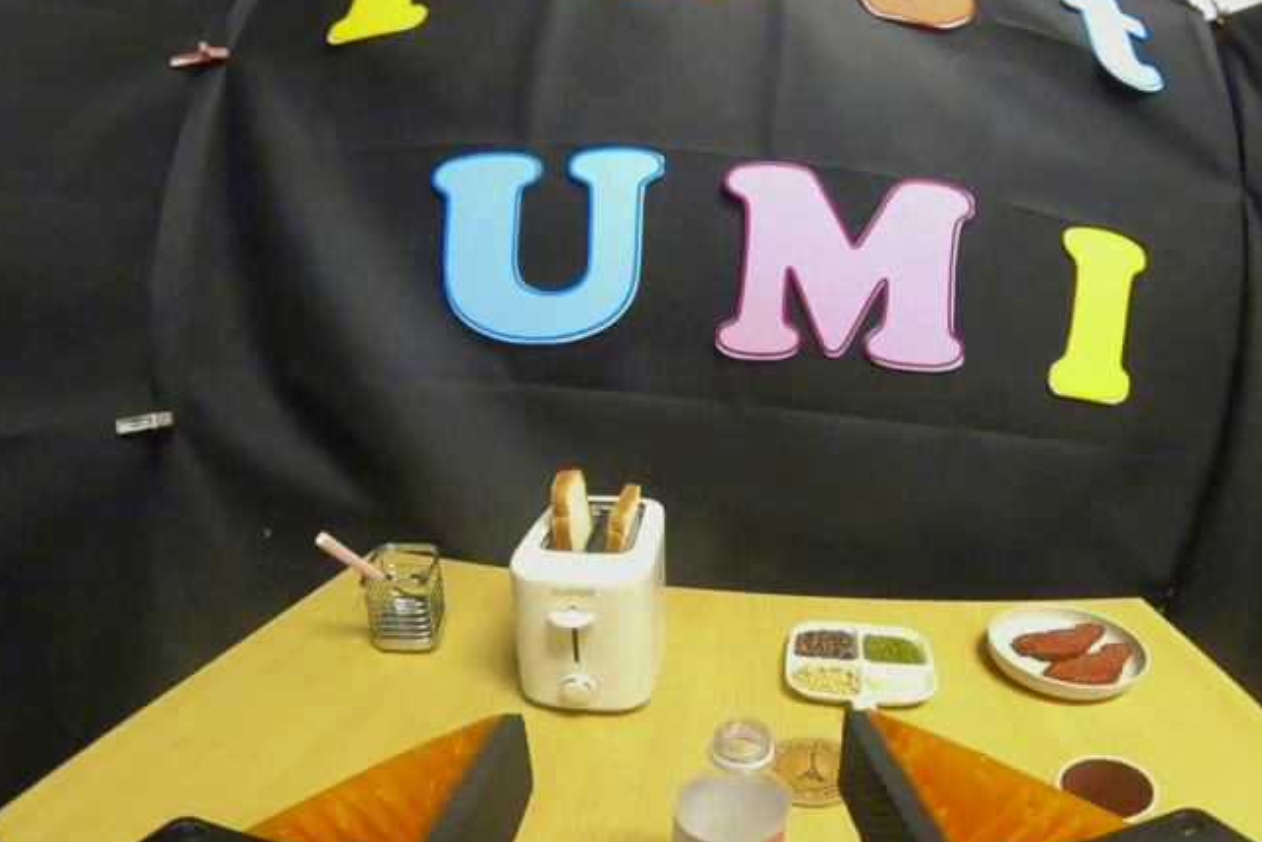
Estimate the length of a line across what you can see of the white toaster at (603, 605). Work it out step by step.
True span ≈ 12.3 cm
Opposite edges: (514, 607), (663, 605)
Span in the image = √((663 - 514)² + (607 - 605)²) = 149 px
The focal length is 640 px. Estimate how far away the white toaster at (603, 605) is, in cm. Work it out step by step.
Depth = focal length · true span / span in the image = 640 · 12.3 / 149 = 52.8 cm
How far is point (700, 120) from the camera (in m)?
0.771
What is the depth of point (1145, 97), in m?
0.759
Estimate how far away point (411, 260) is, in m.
0.790
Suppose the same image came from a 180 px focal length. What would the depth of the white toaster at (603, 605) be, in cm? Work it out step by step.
Depth = focal length · true span / span in the image = 180 · 12.3 / 149 = 14.9 cm
